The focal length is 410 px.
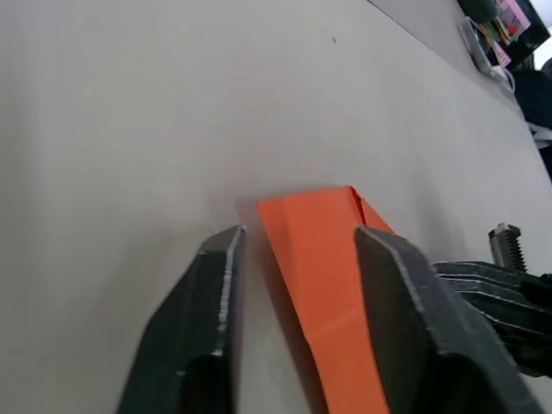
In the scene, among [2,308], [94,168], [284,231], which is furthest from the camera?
[284,231]

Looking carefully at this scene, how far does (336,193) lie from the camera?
0.564 feet

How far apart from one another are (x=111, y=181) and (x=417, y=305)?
81 millimetres

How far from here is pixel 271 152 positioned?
156 millimetres

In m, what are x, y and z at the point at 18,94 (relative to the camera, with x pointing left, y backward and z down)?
(0.064, -0.098, -0.028)

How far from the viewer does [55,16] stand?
11.3 cm

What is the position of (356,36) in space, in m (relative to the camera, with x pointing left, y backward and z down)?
(-0.053, -0.266, -0.112)

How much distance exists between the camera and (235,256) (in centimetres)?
7.9

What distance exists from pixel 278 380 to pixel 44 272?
70 millimetres

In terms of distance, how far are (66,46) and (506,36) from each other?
0.73 m

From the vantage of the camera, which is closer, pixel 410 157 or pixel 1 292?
pixel 1 292

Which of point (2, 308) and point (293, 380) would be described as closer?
point (2, 308)

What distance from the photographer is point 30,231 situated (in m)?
0.09

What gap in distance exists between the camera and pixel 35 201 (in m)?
0.09

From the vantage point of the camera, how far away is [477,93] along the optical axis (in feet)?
1.54

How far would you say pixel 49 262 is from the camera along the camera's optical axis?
88 mm

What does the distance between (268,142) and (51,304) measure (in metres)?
0.10

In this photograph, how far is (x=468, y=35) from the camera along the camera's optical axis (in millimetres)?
526

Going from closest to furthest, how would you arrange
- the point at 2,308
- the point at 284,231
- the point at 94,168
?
the point at 2,308 < the point at 94,168 < the point at 284,231

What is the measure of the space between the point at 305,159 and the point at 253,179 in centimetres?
3.6

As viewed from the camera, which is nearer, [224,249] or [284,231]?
[224,249]

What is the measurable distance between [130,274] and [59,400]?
0.03 m

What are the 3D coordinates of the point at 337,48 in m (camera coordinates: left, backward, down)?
(-0.036, -0.238, -0.093)
